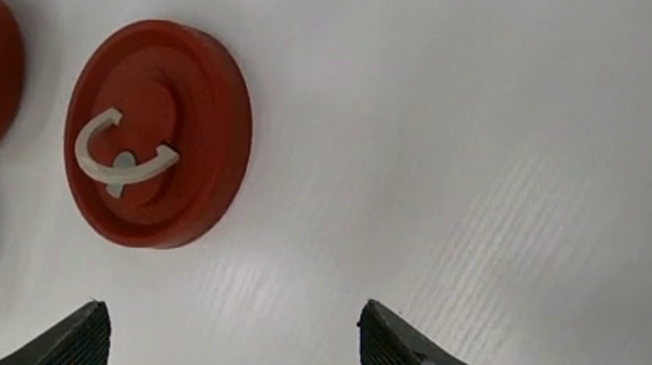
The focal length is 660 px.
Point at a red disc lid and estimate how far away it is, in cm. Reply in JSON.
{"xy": [158, 128], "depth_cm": 32.4}
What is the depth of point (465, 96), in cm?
25.0
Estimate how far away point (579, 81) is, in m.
0.226
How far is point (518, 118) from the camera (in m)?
0.238
